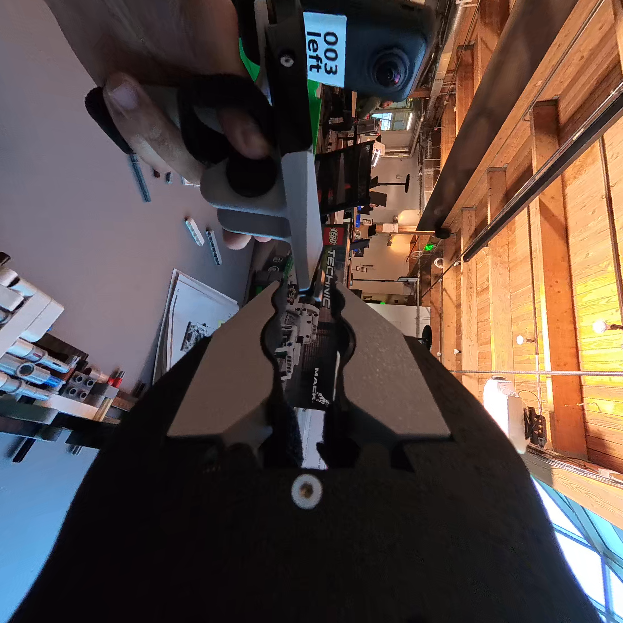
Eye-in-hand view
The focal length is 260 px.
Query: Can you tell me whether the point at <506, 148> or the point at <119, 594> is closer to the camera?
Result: the point at <119, 594>
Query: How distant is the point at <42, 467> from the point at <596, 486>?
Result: about 3.32 metres
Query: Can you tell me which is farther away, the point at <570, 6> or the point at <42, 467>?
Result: the point at <570, 6>
